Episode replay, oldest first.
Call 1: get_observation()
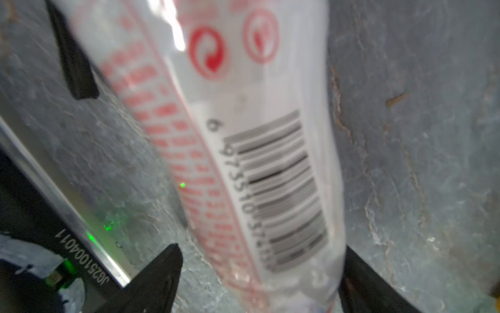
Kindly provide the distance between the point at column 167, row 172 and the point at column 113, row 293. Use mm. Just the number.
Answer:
80
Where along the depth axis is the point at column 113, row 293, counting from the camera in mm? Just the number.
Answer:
107
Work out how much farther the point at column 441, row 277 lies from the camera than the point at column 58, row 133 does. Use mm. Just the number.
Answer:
42
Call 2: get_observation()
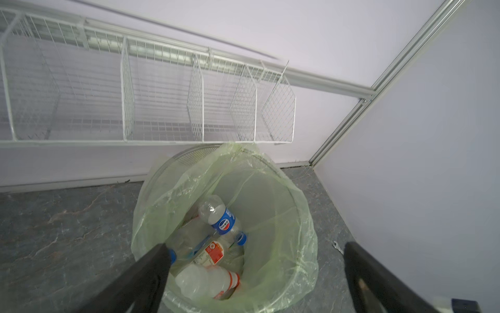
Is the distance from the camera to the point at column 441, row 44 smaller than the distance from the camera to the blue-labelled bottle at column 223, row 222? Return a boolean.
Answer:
false
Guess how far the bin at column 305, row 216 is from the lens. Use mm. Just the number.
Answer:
305
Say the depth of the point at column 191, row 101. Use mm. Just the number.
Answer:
453
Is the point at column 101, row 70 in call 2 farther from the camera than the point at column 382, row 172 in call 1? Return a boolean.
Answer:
true
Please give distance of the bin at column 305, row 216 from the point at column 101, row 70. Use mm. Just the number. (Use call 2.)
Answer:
456
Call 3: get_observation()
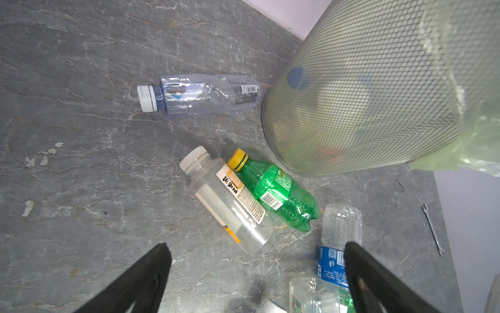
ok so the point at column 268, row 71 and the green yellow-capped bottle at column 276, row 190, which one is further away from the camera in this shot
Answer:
point at column 268, row 71
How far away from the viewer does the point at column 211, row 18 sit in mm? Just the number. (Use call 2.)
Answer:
336
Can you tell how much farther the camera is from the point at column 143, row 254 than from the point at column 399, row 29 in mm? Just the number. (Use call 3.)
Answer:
82
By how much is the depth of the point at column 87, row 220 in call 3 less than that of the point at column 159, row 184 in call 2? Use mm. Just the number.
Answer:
59
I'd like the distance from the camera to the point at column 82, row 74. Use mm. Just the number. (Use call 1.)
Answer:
70
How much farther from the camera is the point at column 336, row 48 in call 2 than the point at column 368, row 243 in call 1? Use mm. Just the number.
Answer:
357
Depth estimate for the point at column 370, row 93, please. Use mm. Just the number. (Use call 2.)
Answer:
631
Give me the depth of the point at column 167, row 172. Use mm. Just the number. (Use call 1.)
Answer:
97
